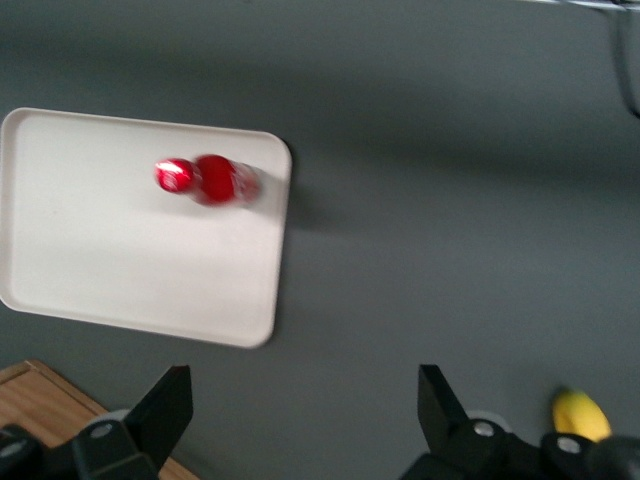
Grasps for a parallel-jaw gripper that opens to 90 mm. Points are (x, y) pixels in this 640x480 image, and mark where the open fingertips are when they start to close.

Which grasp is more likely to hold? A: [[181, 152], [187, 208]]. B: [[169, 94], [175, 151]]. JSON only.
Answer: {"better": "A", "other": "misses"}

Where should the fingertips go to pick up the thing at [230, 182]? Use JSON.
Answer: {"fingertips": [[188, 134], [209, 220]]}

